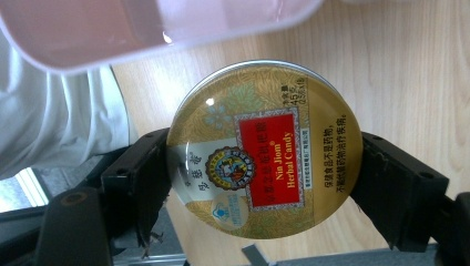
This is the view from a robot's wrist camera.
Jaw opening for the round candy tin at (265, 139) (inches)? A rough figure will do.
approximately 3 inches
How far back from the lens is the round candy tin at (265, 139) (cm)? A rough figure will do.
approximately 8 centimetres
